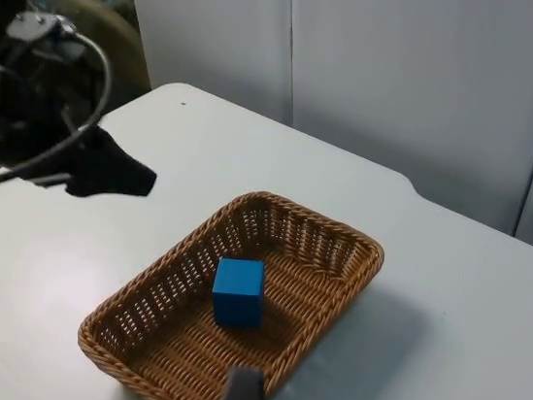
Does the basket at (152, 335) appear somewhere other than left of the photo's centre?
[1] yes [2] no
Answer:
2
Would a sleeve tailored to the blue cube at (239, 279) be too loose on the basket at (152, 335)?
[1] no [2] yes
Answer:
1
If a lidar swept both from the same distance, which of the blue cube at (239, 279) or the basket at (152, 335) would it hit with fewer beams?
[1] the blue cube [2] the basket
Answer:
1
If this photo were rotated a quarter turn anticlockwise, which part would the basket at (152, 335) end up in, top or bottom?
[1] bottom [2] top
Answer:
1
